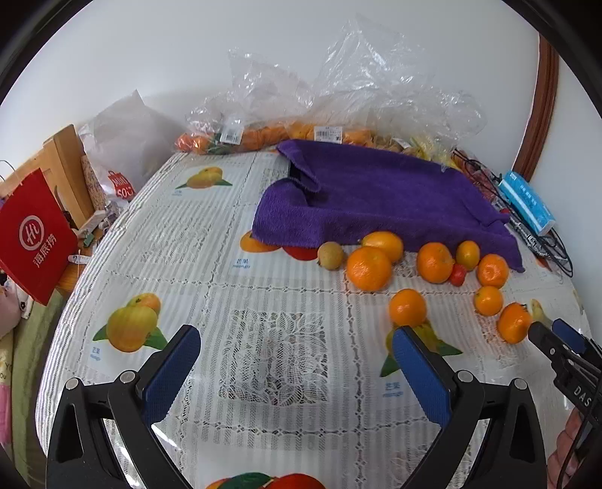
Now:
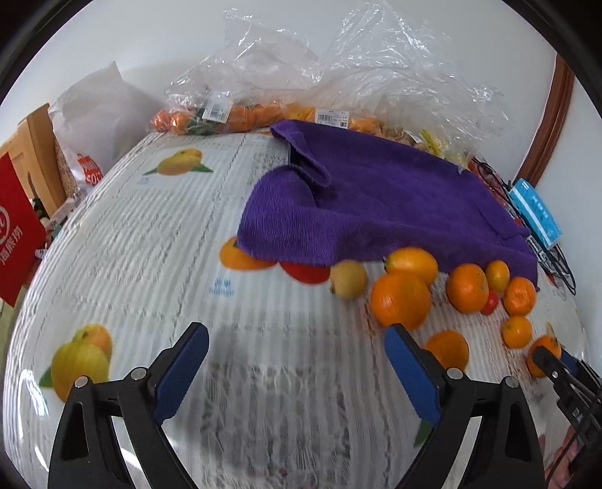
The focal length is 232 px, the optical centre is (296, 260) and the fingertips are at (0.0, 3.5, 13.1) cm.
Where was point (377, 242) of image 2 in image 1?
[353, 229]
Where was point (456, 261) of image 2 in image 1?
[423, 242]
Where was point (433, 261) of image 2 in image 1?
[398, 240]
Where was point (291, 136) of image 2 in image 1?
[291, 154]
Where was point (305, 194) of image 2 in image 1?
[299, 198]
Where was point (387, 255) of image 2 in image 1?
[361, 238]
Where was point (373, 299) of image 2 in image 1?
[347, 269]
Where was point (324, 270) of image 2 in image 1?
[314, 250]
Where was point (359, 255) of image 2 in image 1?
[340, 239]
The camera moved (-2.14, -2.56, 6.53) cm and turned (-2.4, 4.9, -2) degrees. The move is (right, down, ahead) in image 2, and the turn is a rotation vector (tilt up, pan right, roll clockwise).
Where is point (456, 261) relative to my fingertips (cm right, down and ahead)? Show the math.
Same point in image 1: (423, 242)
Lens distortion: too large to triangulate
Estimated depth: about 17.1 cm
Right of the camera: about 14.2 cm
Down from the camera: about 0.1 cm
Offset = (right, down, depth) - fingertips = (14.2, 0.1, 17.1) - (0.0, 3.5, 13.1) = (14.2, -3.4, 4.0) cm
Between the fingers? no
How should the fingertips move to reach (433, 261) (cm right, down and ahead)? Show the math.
Same point in image 1: (398, 240)
Lens distortion: too large to triangulate
Estimated depth: about 15.4 cm
Right of the camera: about 10.4 cm
Down from the camera: about 0.1 cm
Offset = (right, down, depth) - fingertips = (10.4, 0.1, 15.4) - (0.0, 3.5, 13.1) = (10.4, -3.4, 2.3) cm
Between the fingers? no
